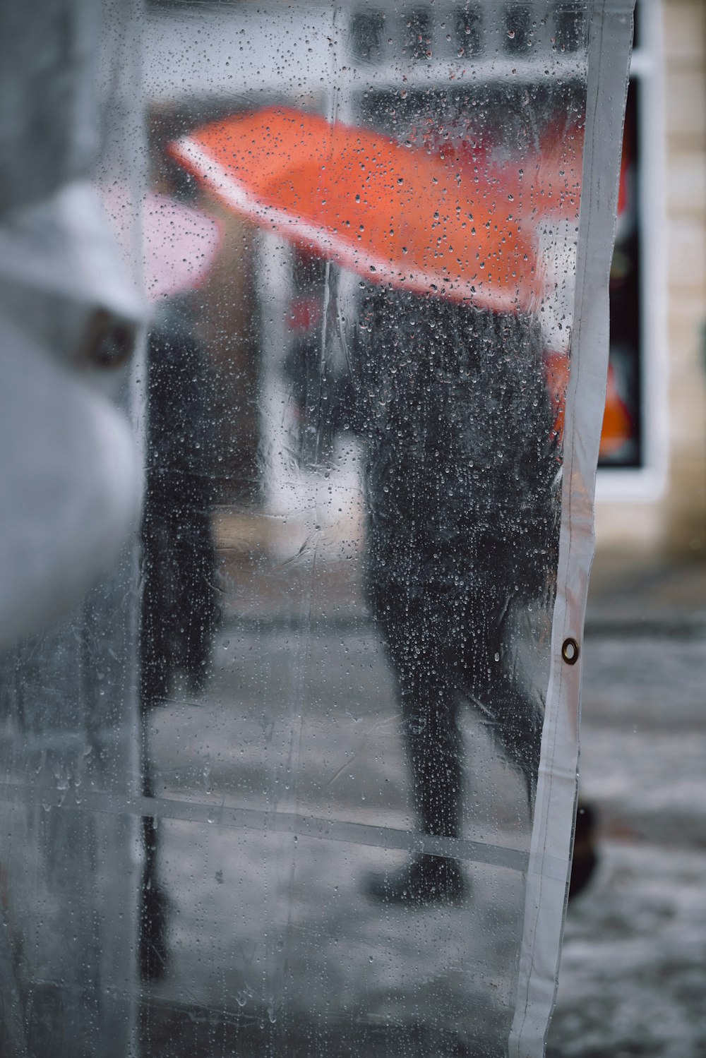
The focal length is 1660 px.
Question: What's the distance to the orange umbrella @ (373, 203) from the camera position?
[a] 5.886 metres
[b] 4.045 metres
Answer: b

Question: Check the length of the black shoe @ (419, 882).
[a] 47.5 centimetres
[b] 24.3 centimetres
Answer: b

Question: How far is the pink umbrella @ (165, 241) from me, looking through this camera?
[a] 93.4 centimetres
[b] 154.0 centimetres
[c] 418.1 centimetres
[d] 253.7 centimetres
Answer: c

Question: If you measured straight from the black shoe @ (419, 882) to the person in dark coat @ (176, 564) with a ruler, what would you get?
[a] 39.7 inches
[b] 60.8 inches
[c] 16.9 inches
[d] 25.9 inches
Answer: a

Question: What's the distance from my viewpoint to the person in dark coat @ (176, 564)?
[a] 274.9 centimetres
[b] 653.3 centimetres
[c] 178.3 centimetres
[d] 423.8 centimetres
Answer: d

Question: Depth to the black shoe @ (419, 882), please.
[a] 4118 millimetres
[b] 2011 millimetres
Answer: a

